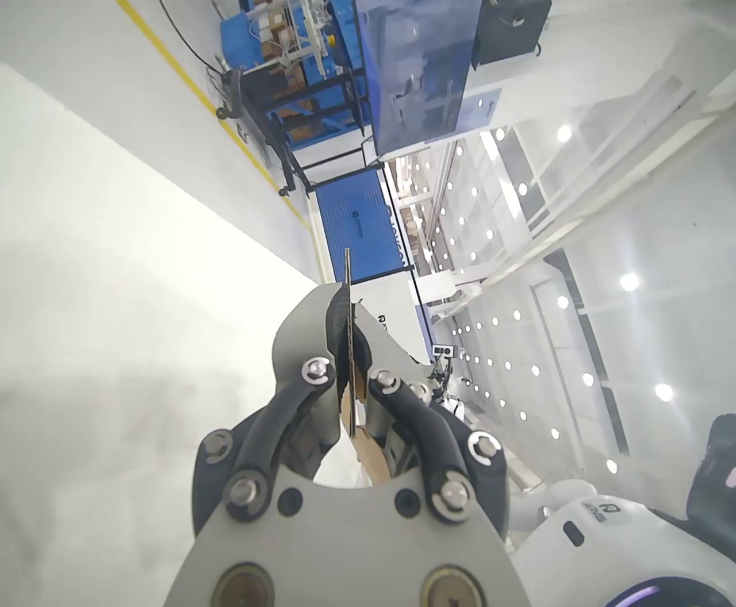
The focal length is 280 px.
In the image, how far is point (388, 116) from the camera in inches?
90.22

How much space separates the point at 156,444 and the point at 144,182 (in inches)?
8.99

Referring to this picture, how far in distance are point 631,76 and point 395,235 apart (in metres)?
3.164

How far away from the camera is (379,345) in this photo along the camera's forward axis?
0.348 ft

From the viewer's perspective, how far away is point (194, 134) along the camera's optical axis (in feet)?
4.782

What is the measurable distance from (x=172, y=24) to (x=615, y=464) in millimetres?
7768

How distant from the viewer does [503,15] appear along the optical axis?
7.344 ft

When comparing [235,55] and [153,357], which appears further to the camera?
[235,55]

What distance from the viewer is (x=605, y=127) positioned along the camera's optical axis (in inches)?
129.98

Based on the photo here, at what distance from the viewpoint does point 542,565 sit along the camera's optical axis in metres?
0.436

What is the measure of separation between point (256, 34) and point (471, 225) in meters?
5.239

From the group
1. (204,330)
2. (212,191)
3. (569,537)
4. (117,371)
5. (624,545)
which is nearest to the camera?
(117,371)

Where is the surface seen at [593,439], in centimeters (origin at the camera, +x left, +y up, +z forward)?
(-451.4, -243.7, 484.1)

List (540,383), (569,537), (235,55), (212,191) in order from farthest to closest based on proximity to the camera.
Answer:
(540,383) → (235,55) → (212,191) → (569,537)

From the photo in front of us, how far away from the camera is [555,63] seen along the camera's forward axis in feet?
8.645

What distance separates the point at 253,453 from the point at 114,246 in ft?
0.716

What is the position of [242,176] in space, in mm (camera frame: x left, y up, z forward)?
(786, 954, 1960)

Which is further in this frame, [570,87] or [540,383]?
[540,383]

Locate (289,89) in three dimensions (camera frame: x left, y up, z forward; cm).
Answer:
(55.5, 195.1, 237.5)

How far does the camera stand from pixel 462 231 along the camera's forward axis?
257.38 inches

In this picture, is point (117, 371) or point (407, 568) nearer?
point (407, 568)

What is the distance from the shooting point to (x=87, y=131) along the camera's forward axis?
0.651 ft

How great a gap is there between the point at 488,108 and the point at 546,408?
5.917m
